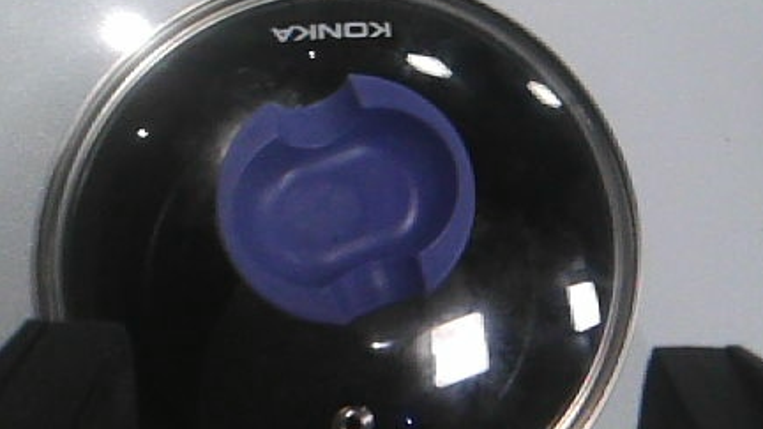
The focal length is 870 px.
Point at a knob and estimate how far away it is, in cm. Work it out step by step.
Location: (343, 200)
Edge pixels: (225, 242), (468, 158)
Span in the image = sqrt((468 - 225)^2 + (242 - 158)^2) = 257 px
Real span: about 5.8 cm
Distance = focal length * real span / span in the image = 870 * 5.8 / 257 = 19.6 cm
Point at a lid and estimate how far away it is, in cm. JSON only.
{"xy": [339, 258], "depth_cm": 19.6}
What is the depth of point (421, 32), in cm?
25.5
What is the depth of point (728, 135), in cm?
35.3
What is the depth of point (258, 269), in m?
0.191
